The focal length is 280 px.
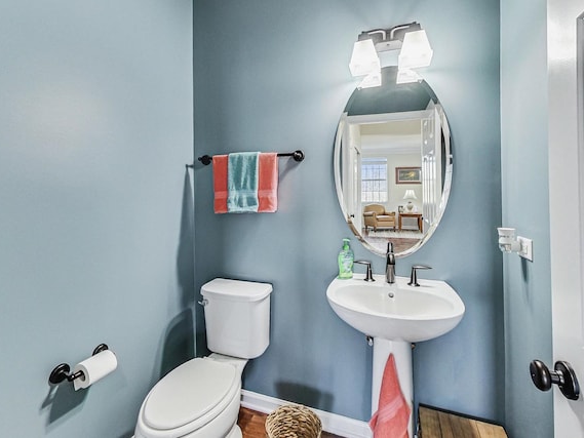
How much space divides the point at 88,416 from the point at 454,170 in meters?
2.02

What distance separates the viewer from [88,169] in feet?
4.05

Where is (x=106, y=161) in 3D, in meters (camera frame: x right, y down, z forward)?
(-0.88, -0.27, 1.31)

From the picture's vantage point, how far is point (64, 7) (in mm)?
1147

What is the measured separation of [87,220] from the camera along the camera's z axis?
1.23 metres

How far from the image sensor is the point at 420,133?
1444 millimetres

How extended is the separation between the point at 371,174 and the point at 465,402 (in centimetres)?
121

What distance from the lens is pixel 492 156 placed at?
4.33 feet

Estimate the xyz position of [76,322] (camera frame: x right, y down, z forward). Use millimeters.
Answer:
(-920, 442, 1182)

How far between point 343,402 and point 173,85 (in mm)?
2102

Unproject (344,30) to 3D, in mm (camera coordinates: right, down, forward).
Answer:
(282, -1021, 1518)

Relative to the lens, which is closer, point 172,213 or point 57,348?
point 57,348

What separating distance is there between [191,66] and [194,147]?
532 millimetres

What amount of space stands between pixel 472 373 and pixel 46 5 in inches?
95.9

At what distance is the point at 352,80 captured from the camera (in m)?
1.52

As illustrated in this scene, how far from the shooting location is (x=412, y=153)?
4.79 feet

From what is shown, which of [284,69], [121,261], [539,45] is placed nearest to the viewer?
[539,45]

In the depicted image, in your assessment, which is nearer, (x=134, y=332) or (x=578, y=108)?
(x=578, y=108)

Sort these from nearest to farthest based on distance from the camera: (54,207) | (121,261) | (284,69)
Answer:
(54,207)
(121,261)
(284,69)

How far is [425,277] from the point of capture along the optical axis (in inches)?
56.0

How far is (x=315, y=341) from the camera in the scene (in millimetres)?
1620

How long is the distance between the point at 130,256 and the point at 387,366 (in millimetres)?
1366

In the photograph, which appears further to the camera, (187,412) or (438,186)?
(438,186)
